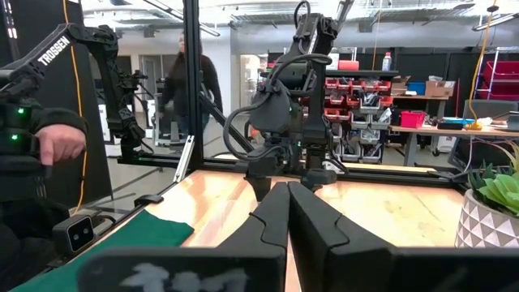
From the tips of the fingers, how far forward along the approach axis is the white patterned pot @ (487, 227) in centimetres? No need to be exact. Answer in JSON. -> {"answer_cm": 15}
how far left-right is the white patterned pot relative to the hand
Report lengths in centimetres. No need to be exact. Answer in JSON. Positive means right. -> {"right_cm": 25}
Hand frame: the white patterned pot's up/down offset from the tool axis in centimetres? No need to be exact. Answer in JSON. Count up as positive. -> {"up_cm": -13}
